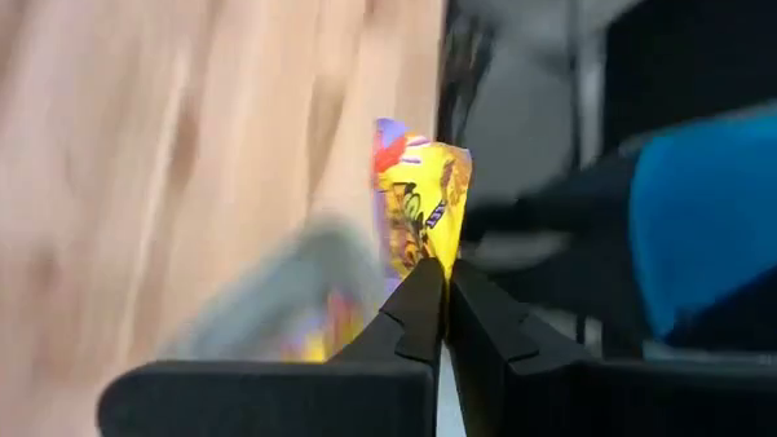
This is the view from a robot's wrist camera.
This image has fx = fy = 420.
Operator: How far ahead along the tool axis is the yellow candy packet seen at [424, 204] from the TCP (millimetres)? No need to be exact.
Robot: 16
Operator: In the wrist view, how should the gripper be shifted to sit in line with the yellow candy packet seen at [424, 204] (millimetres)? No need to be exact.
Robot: left: 5, then up: 15
